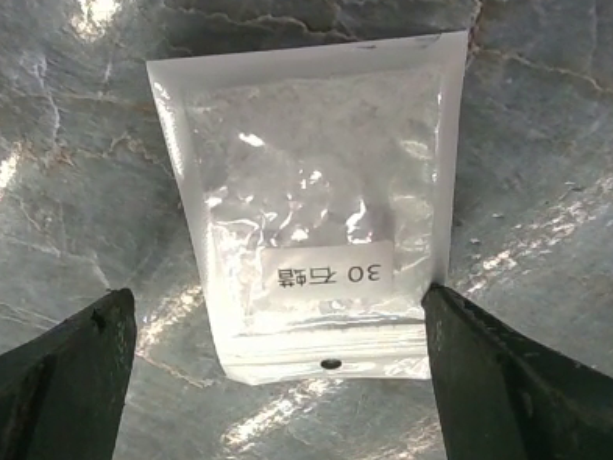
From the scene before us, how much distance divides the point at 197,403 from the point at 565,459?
12.8cm

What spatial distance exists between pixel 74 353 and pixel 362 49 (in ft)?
0.247

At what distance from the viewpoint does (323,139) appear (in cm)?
12.3

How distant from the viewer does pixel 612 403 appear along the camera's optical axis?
0.268 ft

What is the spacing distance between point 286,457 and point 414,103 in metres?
0.131

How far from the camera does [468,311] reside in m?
0.128

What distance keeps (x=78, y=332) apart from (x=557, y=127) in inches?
3.93

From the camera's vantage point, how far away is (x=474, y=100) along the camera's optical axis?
11.9 cm

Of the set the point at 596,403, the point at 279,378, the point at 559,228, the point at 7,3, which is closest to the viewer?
the point at 596,403

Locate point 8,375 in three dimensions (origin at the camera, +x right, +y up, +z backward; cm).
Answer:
(-4.5, -2.2, -9.1)

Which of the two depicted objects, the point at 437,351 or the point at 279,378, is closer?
the point at 437,351

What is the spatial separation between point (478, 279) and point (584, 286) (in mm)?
25

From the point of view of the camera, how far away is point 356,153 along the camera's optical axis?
125 mm

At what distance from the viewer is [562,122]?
0.121 metres

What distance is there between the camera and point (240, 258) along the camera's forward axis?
5.57 inches

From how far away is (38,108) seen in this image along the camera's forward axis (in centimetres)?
12.6

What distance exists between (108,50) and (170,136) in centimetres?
2.1

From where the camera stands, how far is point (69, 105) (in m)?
0.125

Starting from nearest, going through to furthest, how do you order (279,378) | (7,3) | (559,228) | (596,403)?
1. (596,403)
2. (7,3)
3. (559,228)
4. (279,378)

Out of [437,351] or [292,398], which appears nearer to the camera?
[437,351]

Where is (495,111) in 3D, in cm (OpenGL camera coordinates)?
(3.7, 2.3, -12.0)

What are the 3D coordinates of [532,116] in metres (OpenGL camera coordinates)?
(0.044, 0.022, -0.120)

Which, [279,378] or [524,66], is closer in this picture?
[524,66]
